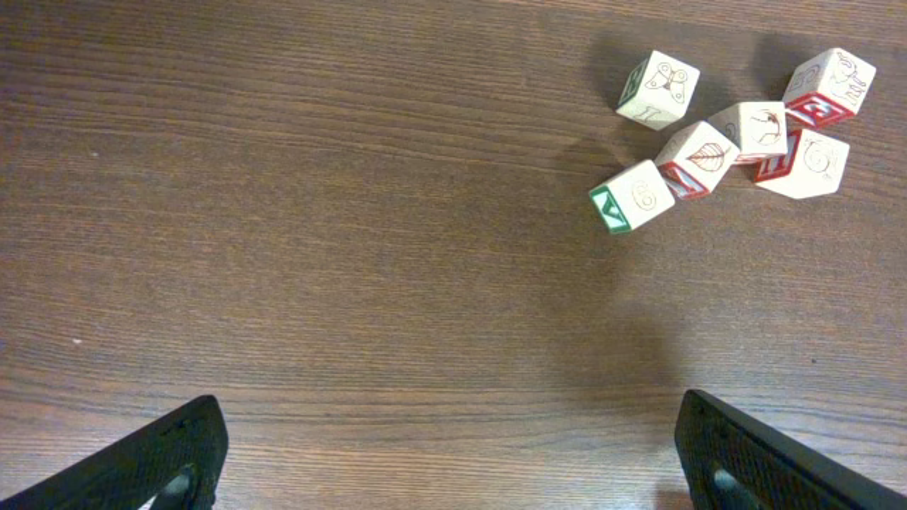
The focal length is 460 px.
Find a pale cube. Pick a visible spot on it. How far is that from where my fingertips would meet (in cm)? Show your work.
Where the fingertips would meet: at (450, 419), depth: about 9.5 cm
Pale cube: at (659, 87), depth: about 25.9 cm
Ahead = object depth - fingertip depth = 25.9 - 9.5 = 16.4 cm
Right of the fingertips: about 11.7 cm
Down from the fingertips: about -13.0 cm
Distance = sqrt(ahead^2 + right^2 + down^2) = sqrt(16.4^2 + 11.7^2 + (-13.0)^2) = 24.0 cm
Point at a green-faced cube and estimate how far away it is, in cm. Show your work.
Position in the image: (631, 197)
Edges: (601, 216), (662, 180)
Span in pixels = sqrt((662 - 601)^2 + (216 - 180)^2) = 71 px
Physical span: about 3.9 cm
Depth = focal length * physical span / span in pixels = 460 * 3.9 / 71 = 25.3 cm
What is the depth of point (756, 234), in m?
0.29
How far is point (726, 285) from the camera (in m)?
0.29
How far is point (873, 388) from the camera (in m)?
0.30
